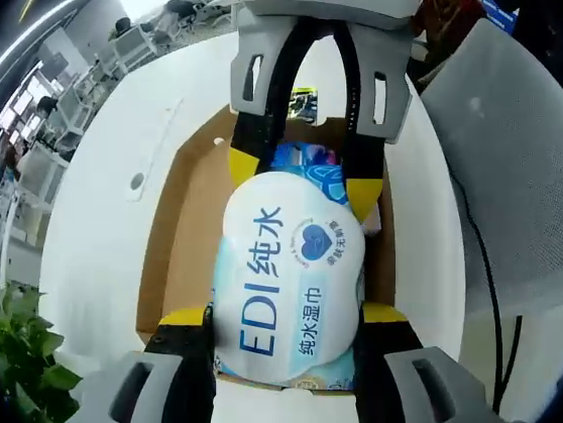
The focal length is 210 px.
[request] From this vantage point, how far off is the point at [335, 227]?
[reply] Maybe 100 mm.
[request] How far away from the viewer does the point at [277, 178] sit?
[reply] 114 mm or so.
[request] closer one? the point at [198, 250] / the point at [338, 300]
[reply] The point at [338, 300] is nearer.
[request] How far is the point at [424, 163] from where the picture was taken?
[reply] That's 290 mm.
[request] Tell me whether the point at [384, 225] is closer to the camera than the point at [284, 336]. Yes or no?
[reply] no
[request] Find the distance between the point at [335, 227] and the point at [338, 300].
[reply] Straight line: 34 mm.
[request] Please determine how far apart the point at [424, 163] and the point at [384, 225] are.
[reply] Just about 183 mm.
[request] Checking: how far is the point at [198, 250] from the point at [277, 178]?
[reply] Best guess: 212 mm.
